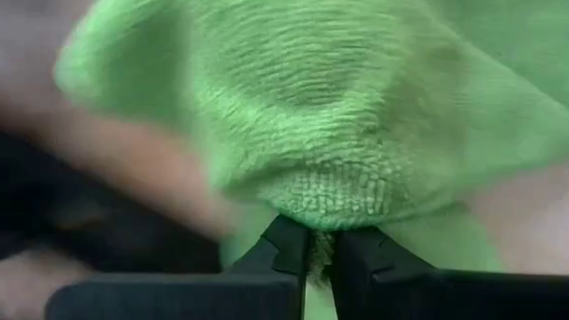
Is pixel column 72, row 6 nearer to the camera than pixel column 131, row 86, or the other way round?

pixel column 131, row 86

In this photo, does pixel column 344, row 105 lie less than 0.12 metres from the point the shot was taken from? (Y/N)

Y

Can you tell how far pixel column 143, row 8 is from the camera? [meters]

approximately 0.105 metres

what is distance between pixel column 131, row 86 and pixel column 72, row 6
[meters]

approximately 0.089 metres

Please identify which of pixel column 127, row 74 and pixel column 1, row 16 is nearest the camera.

pixel column 127, row 74

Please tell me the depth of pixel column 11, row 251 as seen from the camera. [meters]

approximately 0.175 metres

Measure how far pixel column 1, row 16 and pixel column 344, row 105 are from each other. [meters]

approximately 0.207 metres

